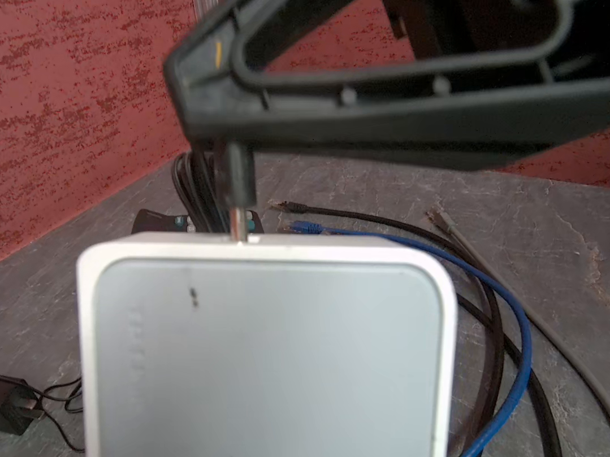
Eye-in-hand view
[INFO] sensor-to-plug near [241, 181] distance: 7.6 centimeters.
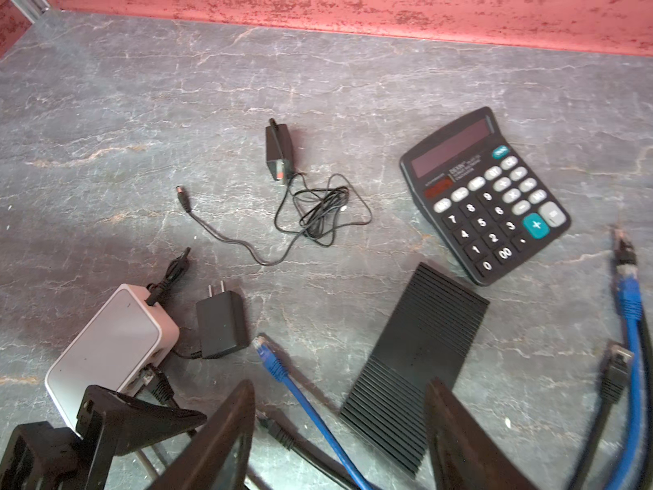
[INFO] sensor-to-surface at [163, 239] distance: 32.2 centimeters.
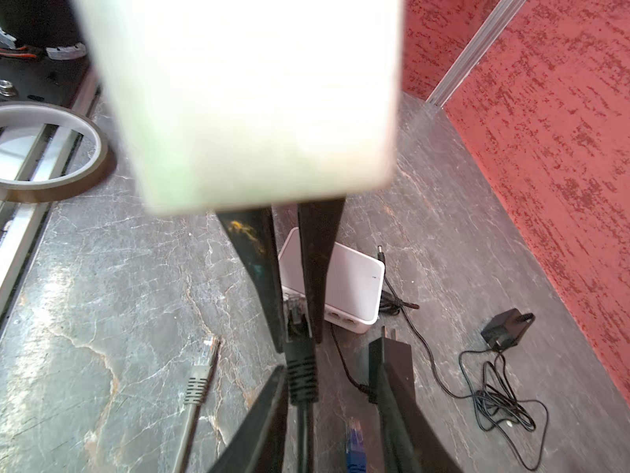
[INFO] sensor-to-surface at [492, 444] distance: 26.5 centimeters.
